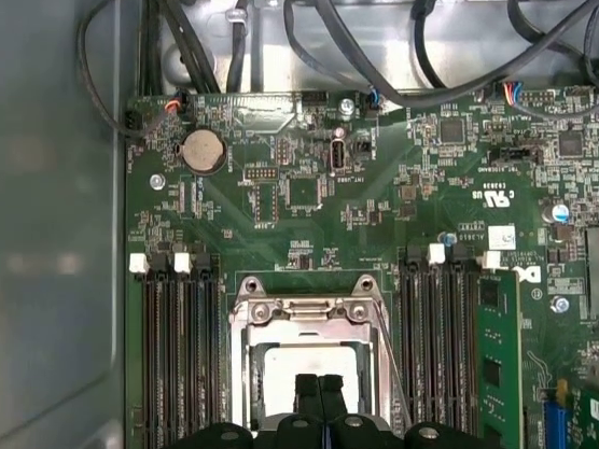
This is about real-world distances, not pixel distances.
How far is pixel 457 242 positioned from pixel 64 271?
16.4 cm

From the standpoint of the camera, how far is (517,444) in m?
0.170

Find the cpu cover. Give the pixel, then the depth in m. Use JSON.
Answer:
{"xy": [309, 311], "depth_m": 0.201}

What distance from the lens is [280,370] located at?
0.197m

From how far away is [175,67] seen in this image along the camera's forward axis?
231 mm

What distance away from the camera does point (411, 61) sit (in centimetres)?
22.7

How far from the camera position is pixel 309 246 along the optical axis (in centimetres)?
20.9

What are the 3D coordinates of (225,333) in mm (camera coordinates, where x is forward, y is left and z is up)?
(205, 35, -52)

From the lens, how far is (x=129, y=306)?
0.673 ft

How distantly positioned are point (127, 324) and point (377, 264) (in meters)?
0.124

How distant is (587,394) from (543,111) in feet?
0.432

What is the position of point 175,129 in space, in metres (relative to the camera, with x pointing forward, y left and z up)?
(0.213, 0.062, 0.047)

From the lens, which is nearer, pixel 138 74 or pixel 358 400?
pixel 358 400

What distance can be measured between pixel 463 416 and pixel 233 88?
0.199 m

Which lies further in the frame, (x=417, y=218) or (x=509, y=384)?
(x=417, y=218)

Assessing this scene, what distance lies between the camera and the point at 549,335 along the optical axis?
8.04 inches

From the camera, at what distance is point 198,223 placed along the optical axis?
21.0 cm

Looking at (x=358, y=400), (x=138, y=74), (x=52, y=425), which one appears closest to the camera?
(x=52, y=425)
